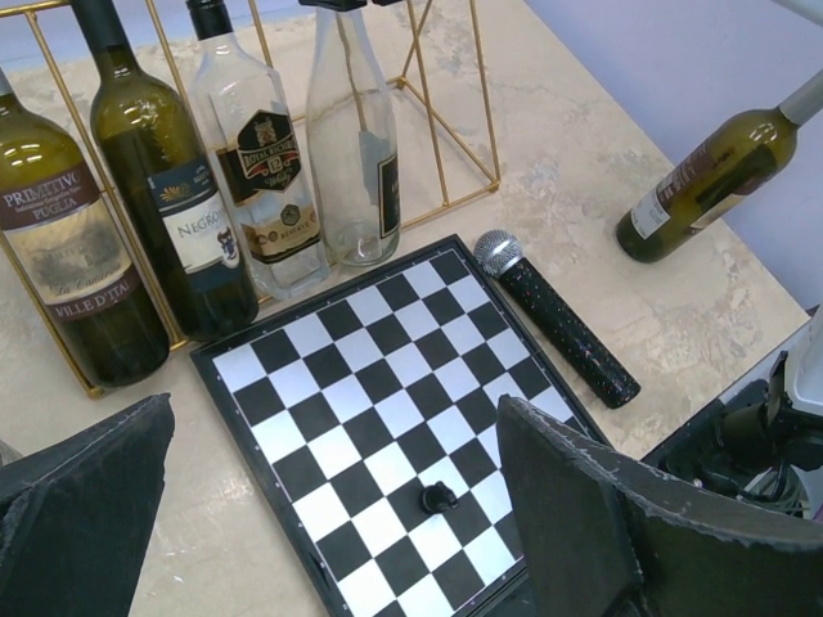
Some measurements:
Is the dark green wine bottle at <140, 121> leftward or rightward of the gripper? With respect to the fingers, the dark green wine bottle at <140, 121> is located on the left.
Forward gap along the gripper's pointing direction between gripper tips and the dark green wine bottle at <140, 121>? Counting only the direction the gripper points, the dark green wine bottle at <140, 121> is ahead of the jaw tips by 285 mm.
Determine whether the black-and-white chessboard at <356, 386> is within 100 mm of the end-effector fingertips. no
